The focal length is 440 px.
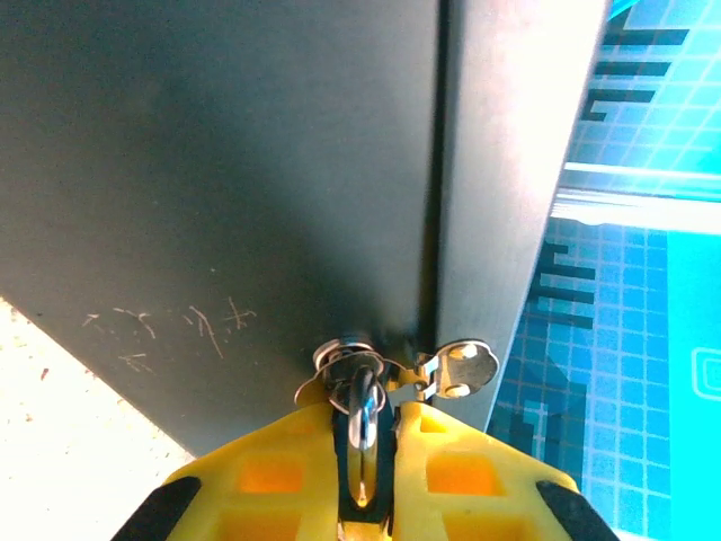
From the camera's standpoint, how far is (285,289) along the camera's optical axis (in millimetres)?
69

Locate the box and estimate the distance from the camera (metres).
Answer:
(227,169), 0.052 metres

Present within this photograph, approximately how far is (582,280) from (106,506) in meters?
0.753

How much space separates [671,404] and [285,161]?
0.777 meters

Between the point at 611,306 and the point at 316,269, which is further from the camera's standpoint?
the point at 611,306

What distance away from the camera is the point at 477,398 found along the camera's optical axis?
10.2 cm

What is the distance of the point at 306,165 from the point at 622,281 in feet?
2.644

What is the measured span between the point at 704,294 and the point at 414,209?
83.4cm

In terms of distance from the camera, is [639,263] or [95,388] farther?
[639,263]

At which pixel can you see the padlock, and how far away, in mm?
[358,428], 70 mm

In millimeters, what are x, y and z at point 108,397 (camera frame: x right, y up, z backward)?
(-83, -42, -143)

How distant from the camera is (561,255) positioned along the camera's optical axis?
0.763 meters

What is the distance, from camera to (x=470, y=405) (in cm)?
10.6

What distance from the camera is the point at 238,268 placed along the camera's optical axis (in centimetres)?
6.5

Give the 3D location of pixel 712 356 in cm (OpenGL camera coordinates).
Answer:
(53.0, -13.1, -65.3)

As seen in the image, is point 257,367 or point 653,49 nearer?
point 257,367

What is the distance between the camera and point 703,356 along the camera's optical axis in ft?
2.150

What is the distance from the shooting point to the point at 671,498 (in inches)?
23.25

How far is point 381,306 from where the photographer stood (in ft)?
0.240
